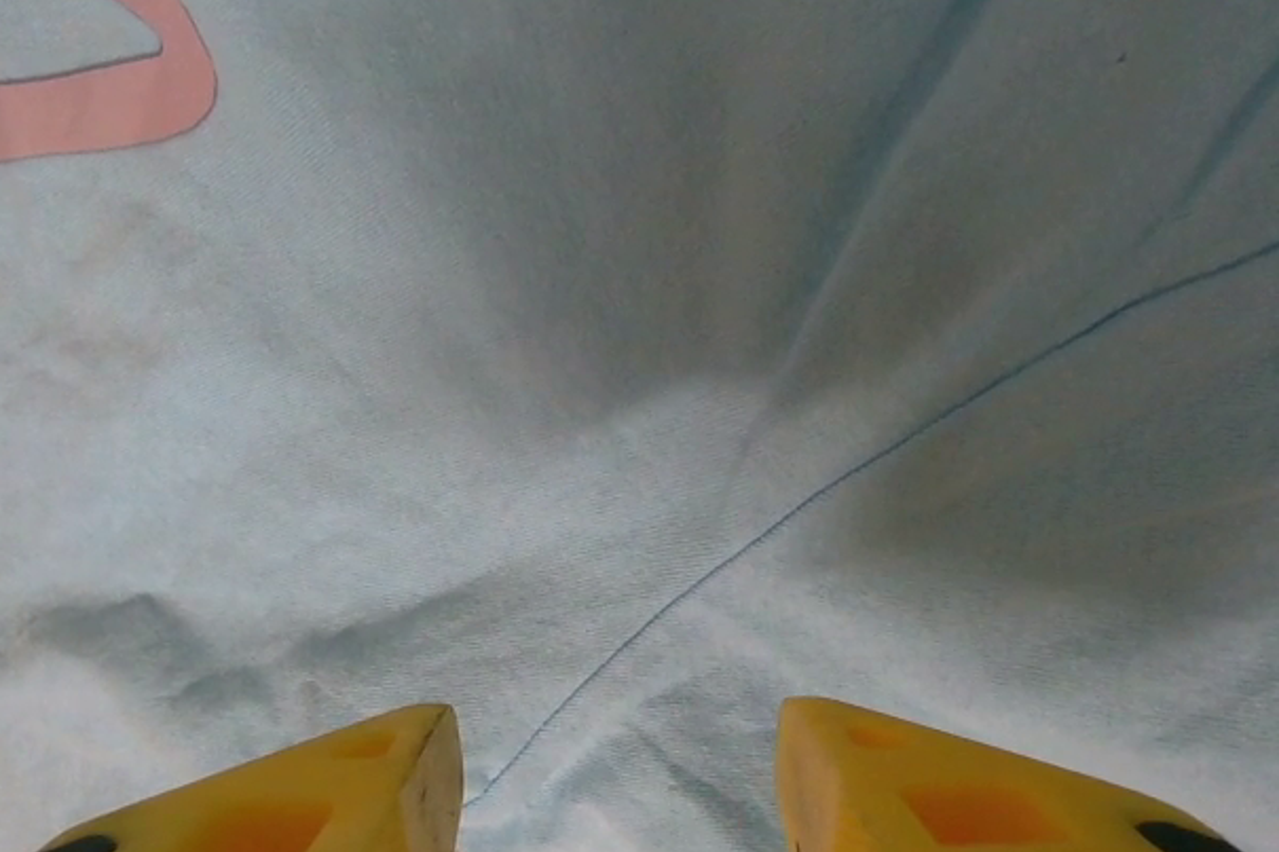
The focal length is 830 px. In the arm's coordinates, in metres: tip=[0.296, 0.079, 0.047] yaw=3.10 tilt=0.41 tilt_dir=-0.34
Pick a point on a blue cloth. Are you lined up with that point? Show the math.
Blue cloth: pixel (563, 341)
Going straight down, the gripper lands at: (709, 585)
Error right in the image ≈ -0.023 m
Error up in the image ≈ 0.037 m
Image right, in the arm's axes = (cos(yaw), sin(yaw)) = (cos(3.10), sin(3.10)) = (-0.999, 0.042)
Image up, in the arm's axes = (-sin(yaw), cos(yaw)) = (-0.042, -0.999)
Move = error right × image right + error up × image up = -0.023 × (-0.999, 0.042) + 0.037 × (-0.042, -0.999) = (0.021, -0.038) m
Target = tip + move = (0.296, 0.079) + (0.021, -0.038) = (0.317, 0.041) m
Length of the move = √(0.021² + (-0.038)²) = 0.043 m
Lined up (within 0.02 m)? 0.043 ≥ 0.02, so no
